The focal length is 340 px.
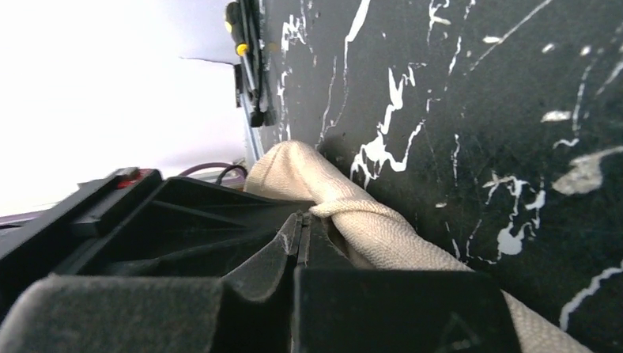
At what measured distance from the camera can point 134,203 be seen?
0.151 m

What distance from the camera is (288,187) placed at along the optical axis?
0.177 metres

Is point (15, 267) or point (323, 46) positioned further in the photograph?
point (323, 46)

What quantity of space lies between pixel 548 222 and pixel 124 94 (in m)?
0.594

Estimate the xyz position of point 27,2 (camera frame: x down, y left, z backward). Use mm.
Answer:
(-201, 329, -405)

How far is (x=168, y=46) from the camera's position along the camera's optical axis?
0.491 m

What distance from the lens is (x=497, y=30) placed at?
0.068 meters

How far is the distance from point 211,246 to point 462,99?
0.105m

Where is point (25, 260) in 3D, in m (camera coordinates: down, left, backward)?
(0.027, 0.090, -0.110)

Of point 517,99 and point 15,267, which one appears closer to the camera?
point 517,99

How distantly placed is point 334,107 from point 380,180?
2.10 inches

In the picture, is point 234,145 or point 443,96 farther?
point 234,145

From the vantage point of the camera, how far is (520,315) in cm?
6.3

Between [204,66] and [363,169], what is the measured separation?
1.521ft

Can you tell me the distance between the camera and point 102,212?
133 mm

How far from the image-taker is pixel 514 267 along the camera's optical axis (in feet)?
0.237

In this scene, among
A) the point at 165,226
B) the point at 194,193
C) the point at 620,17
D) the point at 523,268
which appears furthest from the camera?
the point at 194,193

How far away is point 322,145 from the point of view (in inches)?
7.57

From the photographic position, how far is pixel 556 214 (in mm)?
61

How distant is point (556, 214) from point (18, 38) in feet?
1.896

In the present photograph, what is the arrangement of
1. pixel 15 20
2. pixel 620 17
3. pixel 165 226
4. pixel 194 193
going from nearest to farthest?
pixel 620 17 → pixel 165 226 → pixel 194 193 → pixel 15 20

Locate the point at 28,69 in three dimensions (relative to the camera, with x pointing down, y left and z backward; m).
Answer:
(-0.143, 0.378, -0.465)

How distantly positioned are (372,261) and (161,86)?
1.756 feet
